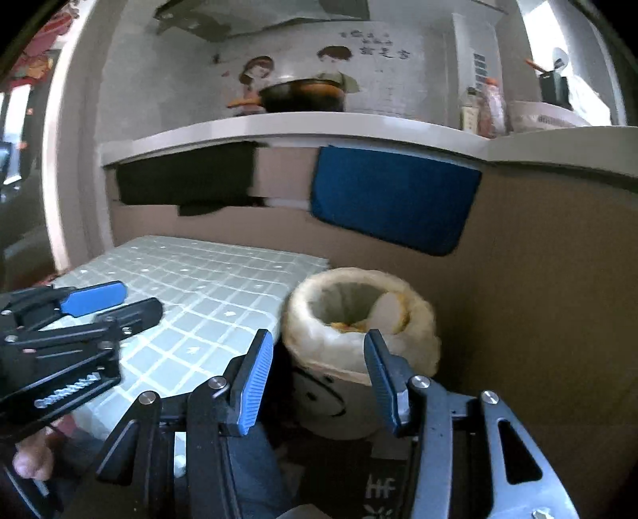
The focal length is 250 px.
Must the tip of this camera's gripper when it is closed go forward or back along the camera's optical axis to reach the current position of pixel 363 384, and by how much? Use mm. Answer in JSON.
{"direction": "forward", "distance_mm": 172}

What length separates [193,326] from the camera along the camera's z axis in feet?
1.050

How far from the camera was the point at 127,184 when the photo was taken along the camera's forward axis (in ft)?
2.185

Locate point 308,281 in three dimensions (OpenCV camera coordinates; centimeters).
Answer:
(-1.6, 1.9, 43.8)

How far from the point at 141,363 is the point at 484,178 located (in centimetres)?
70.9

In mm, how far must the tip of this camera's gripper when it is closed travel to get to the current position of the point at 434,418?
80

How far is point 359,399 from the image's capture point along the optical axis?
32.2cm

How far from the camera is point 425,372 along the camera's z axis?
0.988 ft

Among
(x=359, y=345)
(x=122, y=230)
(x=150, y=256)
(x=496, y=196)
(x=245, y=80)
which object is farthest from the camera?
(x=245, y=80)

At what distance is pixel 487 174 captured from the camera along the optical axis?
1.398ft

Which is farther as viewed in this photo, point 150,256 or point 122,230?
point 122,230

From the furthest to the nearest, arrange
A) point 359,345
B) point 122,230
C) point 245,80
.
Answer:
point 245,80, point 122,230, point 359,345

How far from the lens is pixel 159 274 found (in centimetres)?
45.5

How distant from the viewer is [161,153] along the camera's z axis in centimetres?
61.3

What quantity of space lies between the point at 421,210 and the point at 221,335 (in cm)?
46.6

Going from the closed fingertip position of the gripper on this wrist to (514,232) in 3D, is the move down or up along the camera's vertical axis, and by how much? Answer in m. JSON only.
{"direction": "up", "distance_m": 0.104}

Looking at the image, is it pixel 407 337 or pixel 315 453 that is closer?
pixel 407 337

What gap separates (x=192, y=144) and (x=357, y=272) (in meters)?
0.581

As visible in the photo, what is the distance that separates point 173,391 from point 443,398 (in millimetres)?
263

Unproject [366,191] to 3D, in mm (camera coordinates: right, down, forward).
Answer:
(107, -176, 518)

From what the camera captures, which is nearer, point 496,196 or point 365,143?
point 496,196

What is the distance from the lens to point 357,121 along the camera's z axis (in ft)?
1.451

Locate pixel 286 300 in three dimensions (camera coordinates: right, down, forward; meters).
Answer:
(-0.056, 0.053, 0.429)

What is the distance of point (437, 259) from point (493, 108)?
52.8cm

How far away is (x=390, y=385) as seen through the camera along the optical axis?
7.6cm

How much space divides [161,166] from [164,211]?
15.1 cm

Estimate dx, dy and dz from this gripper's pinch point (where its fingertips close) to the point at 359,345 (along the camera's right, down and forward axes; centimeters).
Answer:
(5.0, 5.6, 16.1)
